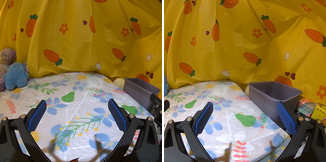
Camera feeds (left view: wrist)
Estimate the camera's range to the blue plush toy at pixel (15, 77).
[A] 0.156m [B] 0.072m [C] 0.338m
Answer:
C
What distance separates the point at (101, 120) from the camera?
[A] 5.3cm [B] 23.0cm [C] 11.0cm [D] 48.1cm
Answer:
B
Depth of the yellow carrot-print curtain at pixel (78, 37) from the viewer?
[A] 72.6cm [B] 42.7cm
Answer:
B
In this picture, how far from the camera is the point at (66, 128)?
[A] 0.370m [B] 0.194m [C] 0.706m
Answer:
B
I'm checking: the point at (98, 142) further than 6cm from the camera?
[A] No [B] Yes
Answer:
B
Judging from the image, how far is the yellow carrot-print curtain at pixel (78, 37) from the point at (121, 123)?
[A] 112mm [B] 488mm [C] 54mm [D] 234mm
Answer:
B
